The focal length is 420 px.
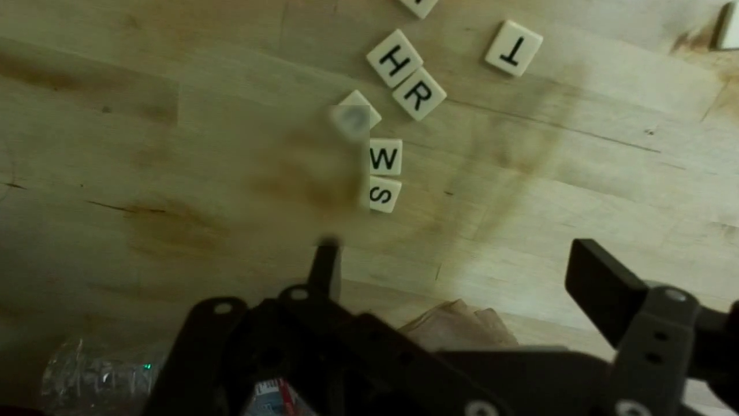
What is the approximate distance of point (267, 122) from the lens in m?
0.206

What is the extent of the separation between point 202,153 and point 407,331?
16.2cm

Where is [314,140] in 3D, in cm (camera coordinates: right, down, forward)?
(-2.9, -3.4, 21.1)

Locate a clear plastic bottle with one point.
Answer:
[99, 375]

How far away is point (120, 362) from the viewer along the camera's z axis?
0.230 meters

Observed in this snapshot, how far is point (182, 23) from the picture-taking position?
18.4 centimetres

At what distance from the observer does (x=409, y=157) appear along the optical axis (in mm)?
215

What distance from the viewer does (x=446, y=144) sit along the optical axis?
21.1 centimetres

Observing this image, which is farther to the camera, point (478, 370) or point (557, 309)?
point (557, 309)

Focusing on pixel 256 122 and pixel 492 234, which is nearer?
pixel 256 122

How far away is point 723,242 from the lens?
0.790ft

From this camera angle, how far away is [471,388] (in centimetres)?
7.3

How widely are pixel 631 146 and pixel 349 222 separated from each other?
150mm

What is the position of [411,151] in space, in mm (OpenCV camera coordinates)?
(20, -30, 213)

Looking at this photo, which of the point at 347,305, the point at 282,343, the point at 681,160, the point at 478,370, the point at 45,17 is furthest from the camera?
the point at 347,305

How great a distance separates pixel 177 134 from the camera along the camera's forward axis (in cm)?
21.0

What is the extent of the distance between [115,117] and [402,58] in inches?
5.54

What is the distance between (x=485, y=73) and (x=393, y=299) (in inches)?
5.60
